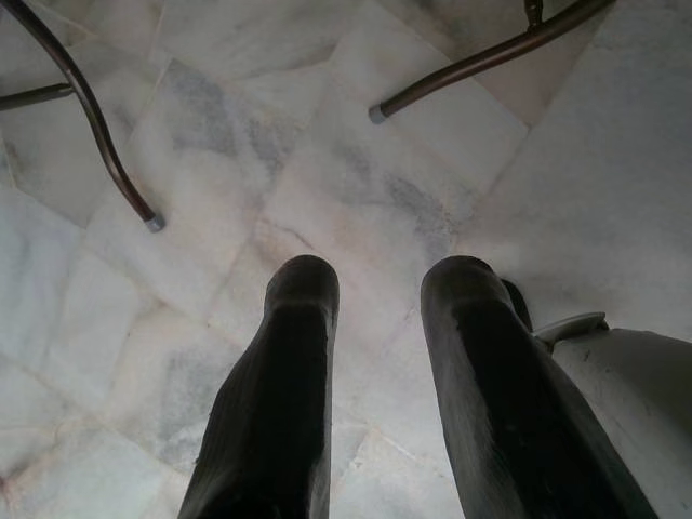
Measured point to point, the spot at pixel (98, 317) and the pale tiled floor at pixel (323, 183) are 0.456 m apart.
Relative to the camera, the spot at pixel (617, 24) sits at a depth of 0.598 m.
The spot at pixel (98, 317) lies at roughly 0.775 m from the camera.
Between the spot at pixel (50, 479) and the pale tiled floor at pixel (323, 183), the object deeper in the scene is the spot at pixel (50, 479).
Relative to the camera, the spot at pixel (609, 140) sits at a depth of 0.599 m.
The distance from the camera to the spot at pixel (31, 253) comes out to 0.806 m.
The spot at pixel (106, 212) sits 0.766 m from the camera.
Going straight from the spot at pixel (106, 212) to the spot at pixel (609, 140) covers 0.780 m.
